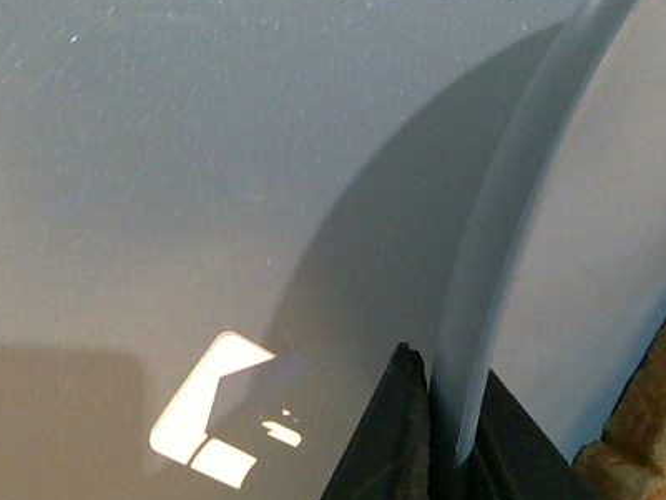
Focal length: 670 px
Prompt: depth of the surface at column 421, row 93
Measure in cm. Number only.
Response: 14.7

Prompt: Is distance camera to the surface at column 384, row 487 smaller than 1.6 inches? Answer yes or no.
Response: no

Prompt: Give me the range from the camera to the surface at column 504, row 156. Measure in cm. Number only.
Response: 8.0

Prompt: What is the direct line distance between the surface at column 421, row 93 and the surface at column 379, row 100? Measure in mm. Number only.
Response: 10

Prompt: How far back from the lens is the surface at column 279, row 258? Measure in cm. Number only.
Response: 14.7

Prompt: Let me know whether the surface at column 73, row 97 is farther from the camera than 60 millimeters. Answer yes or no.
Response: yes

